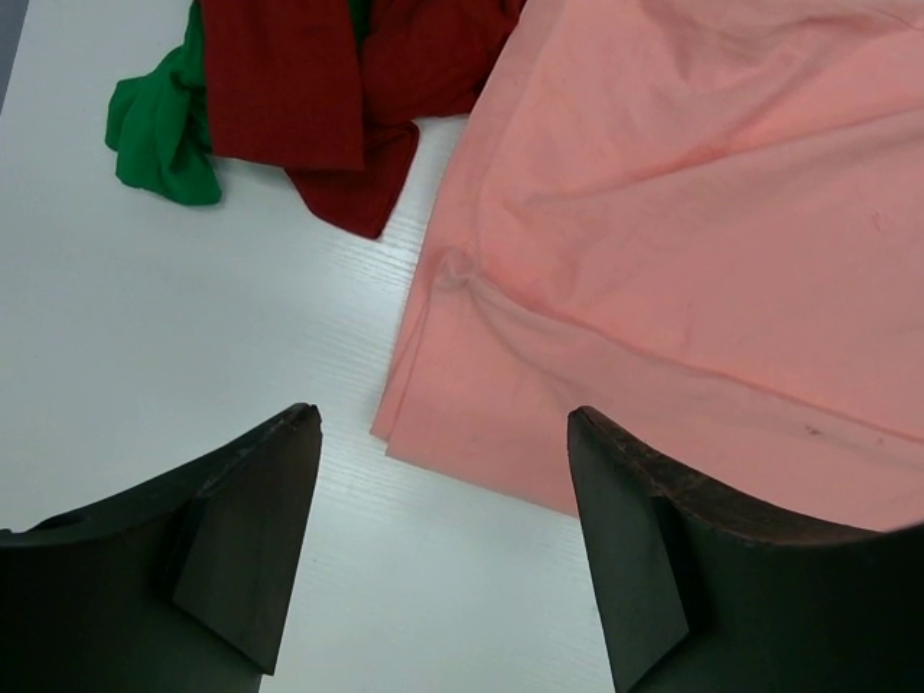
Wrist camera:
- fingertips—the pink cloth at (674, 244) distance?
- 220 millimetres
